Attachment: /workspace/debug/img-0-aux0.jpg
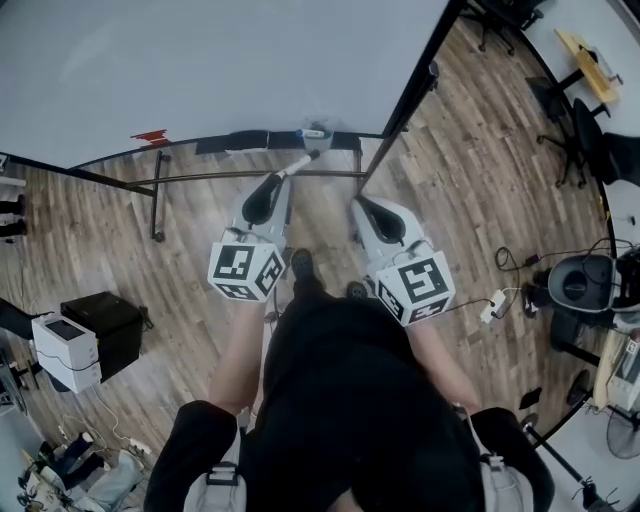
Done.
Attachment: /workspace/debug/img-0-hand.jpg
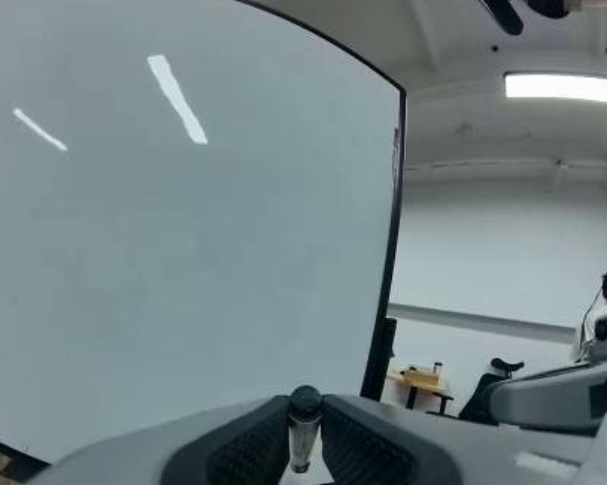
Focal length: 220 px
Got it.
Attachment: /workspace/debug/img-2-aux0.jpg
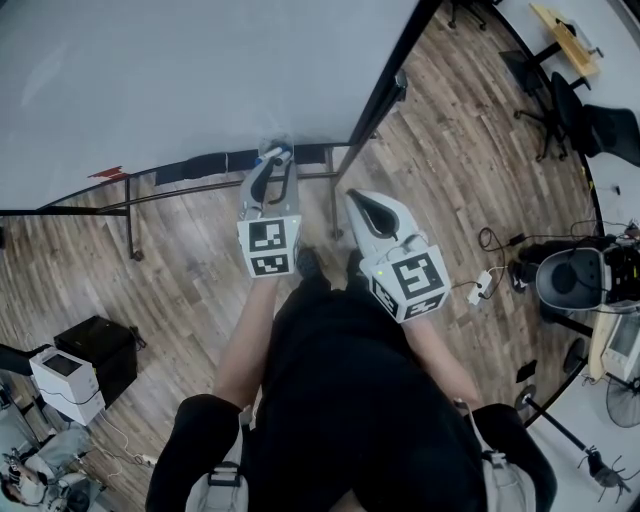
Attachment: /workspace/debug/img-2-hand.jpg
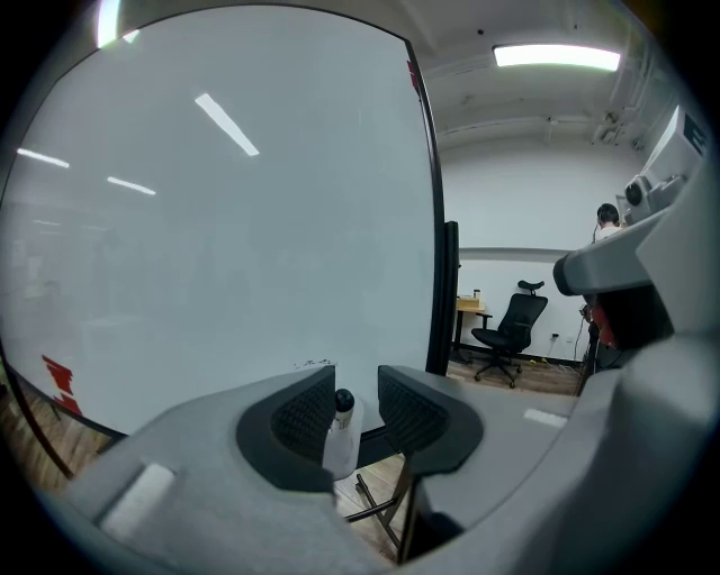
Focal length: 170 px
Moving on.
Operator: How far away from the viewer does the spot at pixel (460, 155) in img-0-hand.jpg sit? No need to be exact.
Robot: ~2.35 m
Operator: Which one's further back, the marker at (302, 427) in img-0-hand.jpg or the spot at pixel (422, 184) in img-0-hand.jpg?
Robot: The spot at pixel (422, 184) in img-0-hand.jpg
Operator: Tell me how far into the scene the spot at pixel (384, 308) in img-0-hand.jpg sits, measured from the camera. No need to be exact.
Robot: ~0.36 m
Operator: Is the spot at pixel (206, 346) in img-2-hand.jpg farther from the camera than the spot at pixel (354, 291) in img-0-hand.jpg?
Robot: No
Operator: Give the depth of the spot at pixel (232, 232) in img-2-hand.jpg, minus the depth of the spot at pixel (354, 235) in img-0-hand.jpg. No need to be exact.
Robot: -0.23 m
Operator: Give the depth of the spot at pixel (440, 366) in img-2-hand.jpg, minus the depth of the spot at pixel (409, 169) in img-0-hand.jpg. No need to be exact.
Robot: -2.49 m
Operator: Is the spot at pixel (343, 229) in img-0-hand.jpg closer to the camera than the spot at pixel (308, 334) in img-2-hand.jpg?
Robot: No
